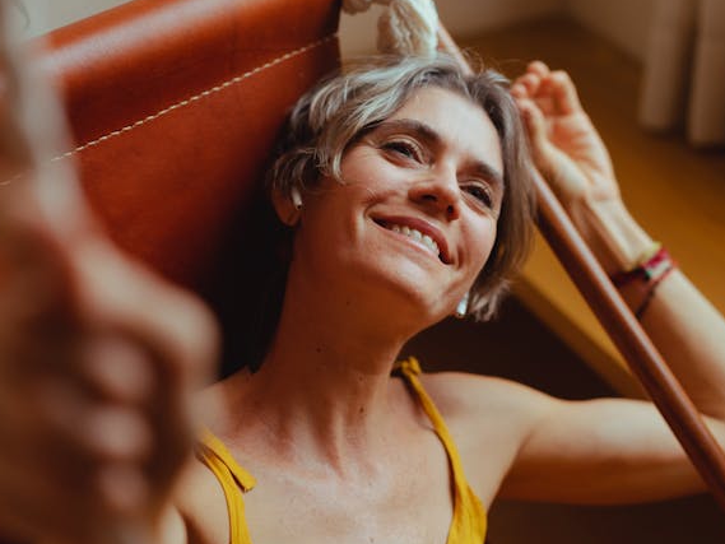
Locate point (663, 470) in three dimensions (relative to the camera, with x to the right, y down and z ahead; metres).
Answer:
(0.35, 0.23, 1.43)

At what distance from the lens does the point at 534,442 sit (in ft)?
4.59

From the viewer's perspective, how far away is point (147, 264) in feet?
4.31

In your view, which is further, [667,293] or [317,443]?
[667,293]

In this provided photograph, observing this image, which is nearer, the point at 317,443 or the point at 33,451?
the point at 33,451

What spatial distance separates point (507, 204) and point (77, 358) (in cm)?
112

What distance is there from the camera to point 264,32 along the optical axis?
135 cm

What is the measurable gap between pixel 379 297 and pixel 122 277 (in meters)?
0.86

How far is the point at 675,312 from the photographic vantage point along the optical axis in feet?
4.86

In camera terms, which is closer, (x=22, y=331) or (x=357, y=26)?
(x=22, y=331)

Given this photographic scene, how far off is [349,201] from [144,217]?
24cm

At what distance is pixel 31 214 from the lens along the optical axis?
0.89 ft

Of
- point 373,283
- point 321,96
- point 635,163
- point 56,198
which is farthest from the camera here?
point 635,163

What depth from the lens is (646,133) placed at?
2103mm

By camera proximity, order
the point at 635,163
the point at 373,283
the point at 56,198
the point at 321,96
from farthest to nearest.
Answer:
the point at 635,163
the point at 321,96
the point at 373,283
the point at 56,198

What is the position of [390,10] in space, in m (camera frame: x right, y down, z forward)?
(0.03, -0.30, 1.40)

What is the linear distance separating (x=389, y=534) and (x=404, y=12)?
58 cm

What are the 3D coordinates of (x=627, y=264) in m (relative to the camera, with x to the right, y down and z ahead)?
(0.33, -0.01, 1.51)

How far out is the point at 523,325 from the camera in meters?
2.22

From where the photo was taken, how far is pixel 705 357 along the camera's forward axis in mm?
1464

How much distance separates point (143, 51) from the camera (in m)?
1.24

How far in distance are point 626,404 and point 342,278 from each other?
456 millimetres

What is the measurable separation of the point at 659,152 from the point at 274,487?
1.09m
